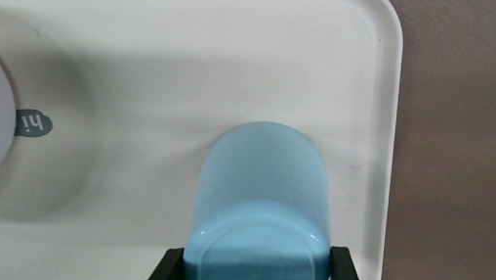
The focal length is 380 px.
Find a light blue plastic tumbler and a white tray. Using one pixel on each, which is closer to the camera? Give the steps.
Light blue plastic tumbler: at (258, 228), depth ≈ 13.7 cm
White tray: at (376, 58), depth ≈ 20.2 cm
Comparison: 13.7 < 20.2
Closer: light blue plastic tumbler
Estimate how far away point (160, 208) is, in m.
0.22
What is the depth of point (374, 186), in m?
0.22
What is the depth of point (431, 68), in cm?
20.7
